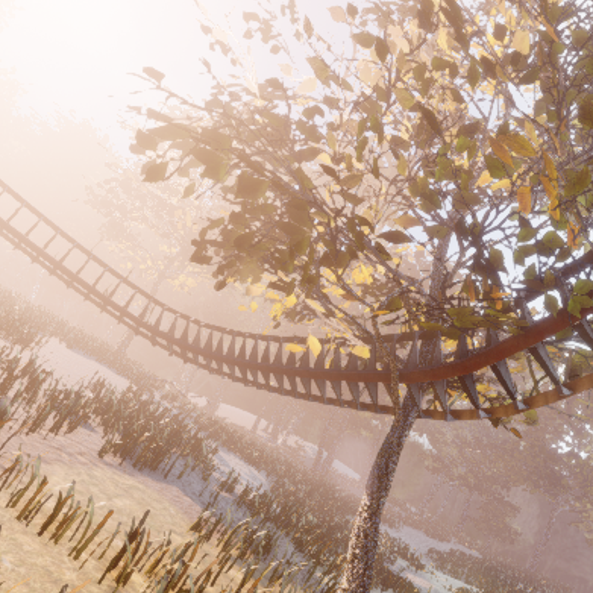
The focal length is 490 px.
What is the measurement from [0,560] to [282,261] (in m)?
6.90

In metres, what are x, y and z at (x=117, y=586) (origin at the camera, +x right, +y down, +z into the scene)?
(-3.05, 4.96, 7.66)

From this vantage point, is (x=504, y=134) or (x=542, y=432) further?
(x=542, y=432)

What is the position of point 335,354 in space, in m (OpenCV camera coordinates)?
(1.27, 1.96, 15.47)

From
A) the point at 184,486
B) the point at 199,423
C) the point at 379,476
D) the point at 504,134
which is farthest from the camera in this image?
the point at 199,423

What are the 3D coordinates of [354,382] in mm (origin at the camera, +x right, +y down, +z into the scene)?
(1770, 2734, 14605)

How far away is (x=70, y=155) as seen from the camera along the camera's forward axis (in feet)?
244

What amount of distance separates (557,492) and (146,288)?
58.8m

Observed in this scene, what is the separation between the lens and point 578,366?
10.4m

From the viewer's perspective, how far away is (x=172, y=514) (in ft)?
43.4

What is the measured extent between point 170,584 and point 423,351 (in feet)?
27.4

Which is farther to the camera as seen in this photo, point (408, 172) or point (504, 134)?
point (408, 172)

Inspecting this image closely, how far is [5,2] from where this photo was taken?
2990 inches

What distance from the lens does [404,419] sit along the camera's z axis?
476 inches

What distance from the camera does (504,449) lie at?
201 feet

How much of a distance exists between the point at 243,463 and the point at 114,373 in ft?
38.4

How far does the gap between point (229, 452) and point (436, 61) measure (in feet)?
98.0

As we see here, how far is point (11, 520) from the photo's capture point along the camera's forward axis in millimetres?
8072

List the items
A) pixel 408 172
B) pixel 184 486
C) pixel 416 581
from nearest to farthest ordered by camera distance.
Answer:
1. pixel 408 172
2. pixel 184 486
3. pixel 416 581

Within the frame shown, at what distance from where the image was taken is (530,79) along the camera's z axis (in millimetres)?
8863

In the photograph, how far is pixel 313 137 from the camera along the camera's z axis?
34.3 feet

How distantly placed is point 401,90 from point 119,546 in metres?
10.2

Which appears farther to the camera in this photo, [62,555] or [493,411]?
[493,411]
